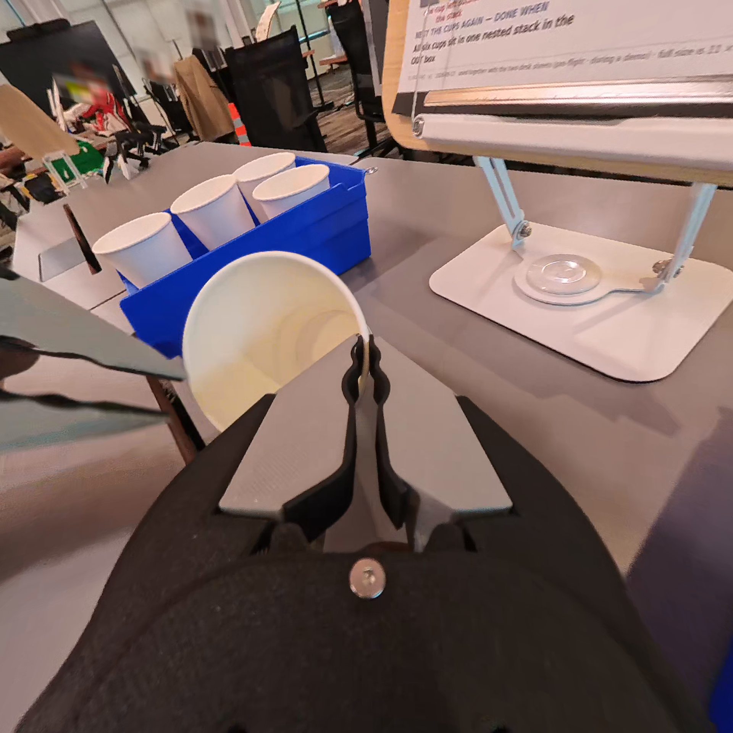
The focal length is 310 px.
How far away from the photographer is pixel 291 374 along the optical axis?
17.7cm

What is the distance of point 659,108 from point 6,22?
8.246 meters

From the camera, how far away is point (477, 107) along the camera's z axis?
20.6 centimetres

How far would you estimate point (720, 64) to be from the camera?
12.7cm

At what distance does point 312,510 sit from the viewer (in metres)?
0.067

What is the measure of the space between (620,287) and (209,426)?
395mm

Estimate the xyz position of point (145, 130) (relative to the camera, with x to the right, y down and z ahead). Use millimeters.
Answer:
(-1033, -1101, 1436)

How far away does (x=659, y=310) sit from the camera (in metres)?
0.255

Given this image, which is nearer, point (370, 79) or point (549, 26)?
point (549, 26)

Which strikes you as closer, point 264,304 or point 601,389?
point 264,304

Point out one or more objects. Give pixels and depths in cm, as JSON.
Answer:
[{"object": "blue bin", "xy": [316, 239], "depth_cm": 35.0}, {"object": "white paper cup", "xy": [254, 336], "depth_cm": 16.6}]

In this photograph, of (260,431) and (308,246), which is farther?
(308,246)

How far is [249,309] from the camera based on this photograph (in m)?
0.157

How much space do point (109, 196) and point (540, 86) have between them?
4.564ft

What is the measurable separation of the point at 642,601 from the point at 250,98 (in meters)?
2.417

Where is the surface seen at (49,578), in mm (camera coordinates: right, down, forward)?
(-234, 157, 227)

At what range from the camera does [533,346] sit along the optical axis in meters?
0.265

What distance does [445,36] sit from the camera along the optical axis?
21.3cm
